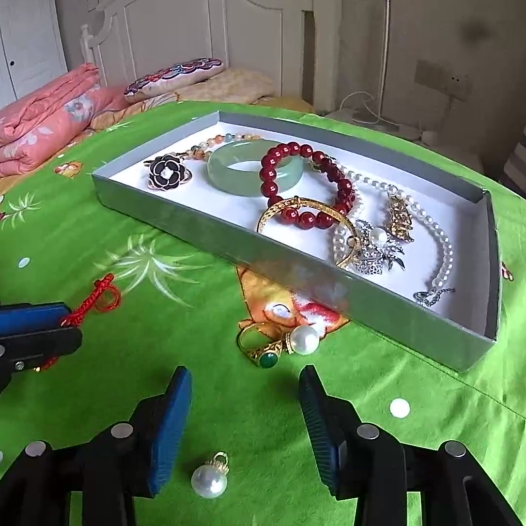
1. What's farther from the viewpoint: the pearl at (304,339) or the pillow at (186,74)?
the pillow
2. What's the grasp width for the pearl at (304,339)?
1.4 cm
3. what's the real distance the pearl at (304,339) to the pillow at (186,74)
100.3 cm
